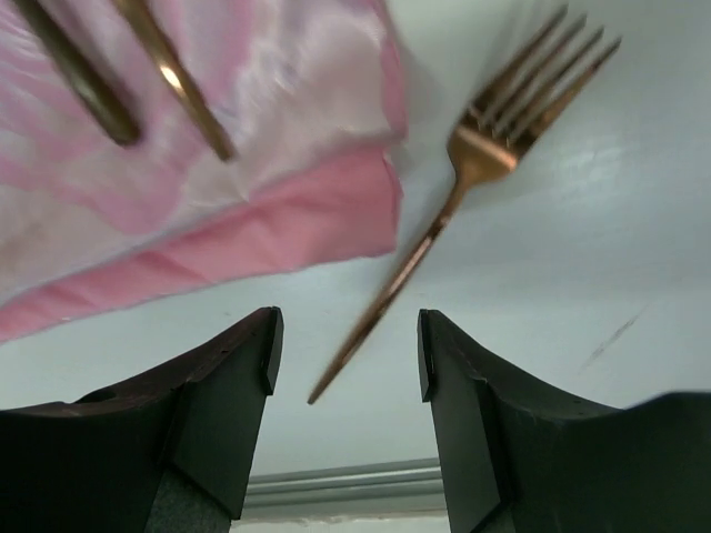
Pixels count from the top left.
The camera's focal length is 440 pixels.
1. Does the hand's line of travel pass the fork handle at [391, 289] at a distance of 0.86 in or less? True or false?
False.
